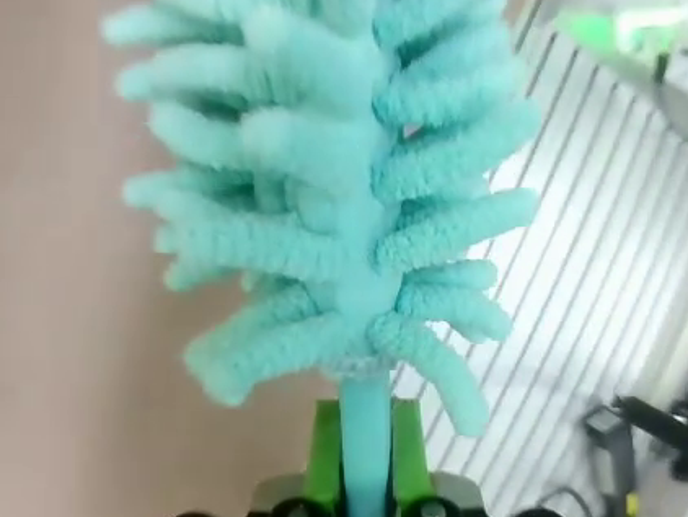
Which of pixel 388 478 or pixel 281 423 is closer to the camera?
pixel 388 478

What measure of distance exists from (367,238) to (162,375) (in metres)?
0.262

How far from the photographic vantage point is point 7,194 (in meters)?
0.292

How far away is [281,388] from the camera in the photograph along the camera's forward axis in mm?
353

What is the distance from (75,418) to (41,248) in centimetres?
10.1

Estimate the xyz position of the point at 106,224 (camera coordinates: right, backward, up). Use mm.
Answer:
(-133, -312, 21)

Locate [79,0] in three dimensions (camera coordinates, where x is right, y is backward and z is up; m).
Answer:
(-0.151, -0.292, 0.149)

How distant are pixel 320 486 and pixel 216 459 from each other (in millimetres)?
254

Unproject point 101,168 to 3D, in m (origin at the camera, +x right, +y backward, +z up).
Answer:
(-0.135, -0.308, 0.052)

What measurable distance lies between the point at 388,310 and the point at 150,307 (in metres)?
0.245

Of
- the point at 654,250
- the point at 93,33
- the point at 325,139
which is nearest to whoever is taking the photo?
the point at 325,139

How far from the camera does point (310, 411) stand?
0.359 meters

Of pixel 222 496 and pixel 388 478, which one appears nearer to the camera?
pixel 388 478

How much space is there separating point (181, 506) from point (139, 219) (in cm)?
17.9

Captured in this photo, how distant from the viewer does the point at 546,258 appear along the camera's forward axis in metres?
0.519

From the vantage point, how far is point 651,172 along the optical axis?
0.555 metres

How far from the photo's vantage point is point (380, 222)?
0.104 meters

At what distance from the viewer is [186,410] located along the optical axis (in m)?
0.336

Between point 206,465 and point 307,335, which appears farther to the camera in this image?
point 206,465

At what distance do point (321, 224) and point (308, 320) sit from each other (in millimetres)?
19

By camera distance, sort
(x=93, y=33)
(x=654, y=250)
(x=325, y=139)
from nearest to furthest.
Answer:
(x=325, y=139) < (x=93, y=33) < (x=654, y=250)

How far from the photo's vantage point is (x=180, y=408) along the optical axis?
335mm

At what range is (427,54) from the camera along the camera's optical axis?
0.318 ft
